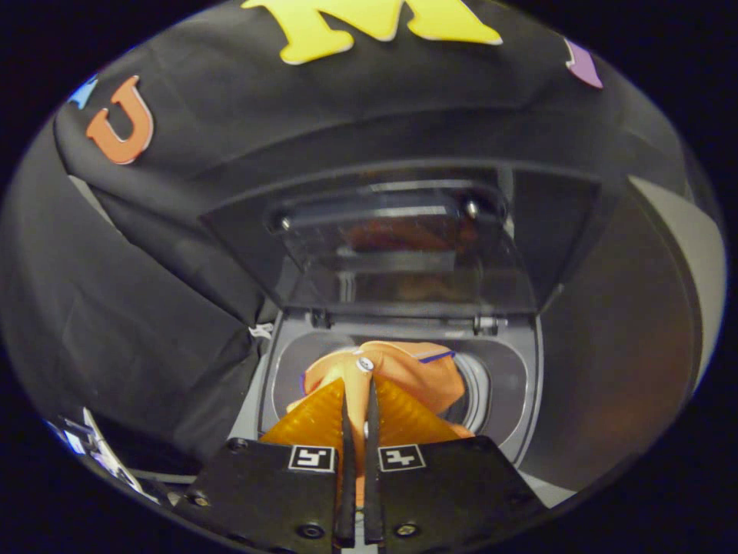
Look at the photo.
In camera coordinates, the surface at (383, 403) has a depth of 108 mm.
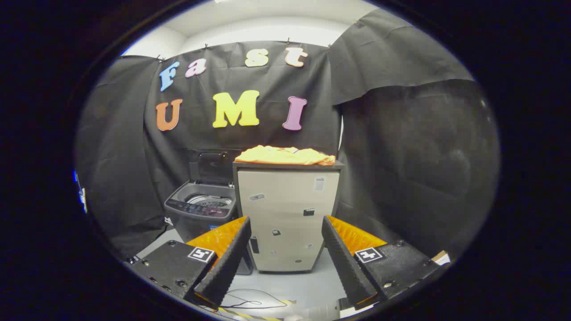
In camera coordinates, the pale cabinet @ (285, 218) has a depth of 540 mm.
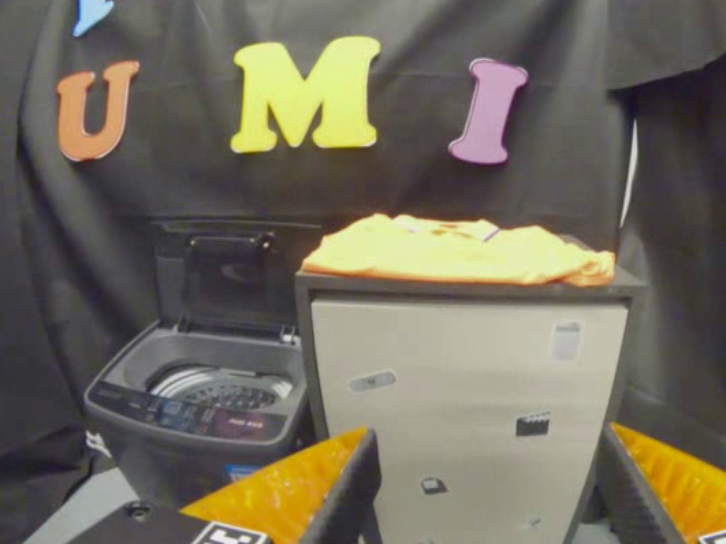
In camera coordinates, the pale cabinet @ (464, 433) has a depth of 521 mm.
